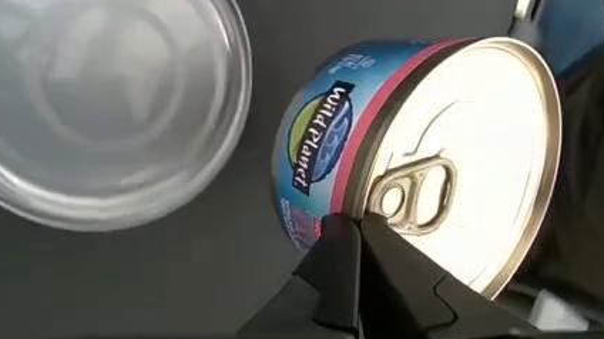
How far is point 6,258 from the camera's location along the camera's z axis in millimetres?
145

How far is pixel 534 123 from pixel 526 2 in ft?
0.652

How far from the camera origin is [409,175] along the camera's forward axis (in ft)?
0.390

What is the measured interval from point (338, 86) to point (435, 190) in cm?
4.0

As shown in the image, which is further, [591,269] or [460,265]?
[591,269]

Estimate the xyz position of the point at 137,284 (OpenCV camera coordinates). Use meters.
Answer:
(-0.062, 0.043, 0.174)

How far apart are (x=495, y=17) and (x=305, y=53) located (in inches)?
5.79

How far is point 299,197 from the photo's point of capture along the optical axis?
0.117 m

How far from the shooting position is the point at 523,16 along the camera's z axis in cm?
29.6

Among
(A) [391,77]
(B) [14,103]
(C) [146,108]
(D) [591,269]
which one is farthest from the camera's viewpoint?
(D) [591,269]

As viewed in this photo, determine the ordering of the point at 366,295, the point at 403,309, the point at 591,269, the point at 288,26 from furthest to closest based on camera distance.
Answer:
the point at 591,269
the point at 288,26
the point at 366,295
the point at 403,309

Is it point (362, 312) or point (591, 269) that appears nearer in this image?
point (362, 312)

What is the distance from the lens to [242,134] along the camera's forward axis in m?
0.187

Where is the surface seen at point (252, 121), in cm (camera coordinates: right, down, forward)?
(-2.0, -1.9, 18.8)

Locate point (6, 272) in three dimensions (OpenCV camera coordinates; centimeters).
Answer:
(-9.3, 3.2, 14.6)

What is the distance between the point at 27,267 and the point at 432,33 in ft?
0.696

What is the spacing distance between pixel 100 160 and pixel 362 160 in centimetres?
9.6

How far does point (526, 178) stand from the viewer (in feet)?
0.475

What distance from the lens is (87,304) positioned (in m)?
0.164

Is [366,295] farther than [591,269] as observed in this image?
No

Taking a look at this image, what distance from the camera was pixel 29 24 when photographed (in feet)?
0.438

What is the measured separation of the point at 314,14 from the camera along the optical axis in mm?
195

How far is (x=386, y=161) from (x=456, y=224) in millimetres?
39
